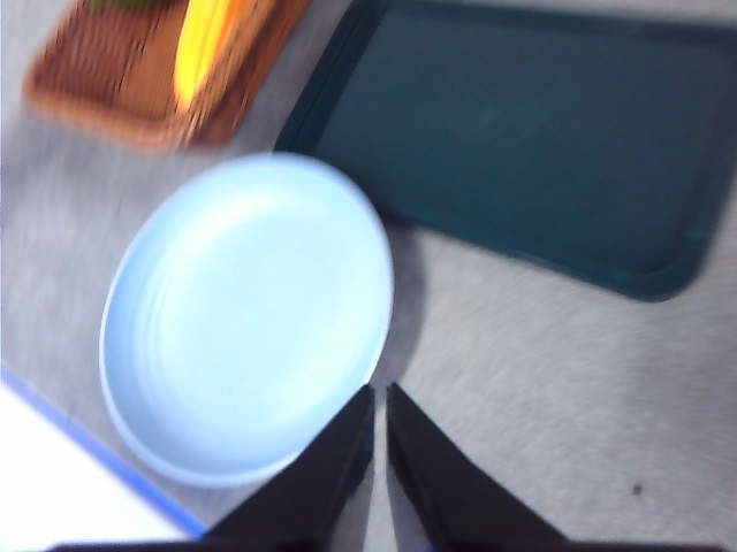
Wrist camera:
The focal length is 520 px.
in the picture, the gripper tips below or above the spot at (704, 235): below
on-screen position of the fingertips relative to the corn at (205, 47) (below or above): below
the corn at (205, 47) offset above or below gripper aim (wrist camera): 8.7 centimetres up
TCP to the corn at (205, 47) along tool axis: 27.4 centimetres
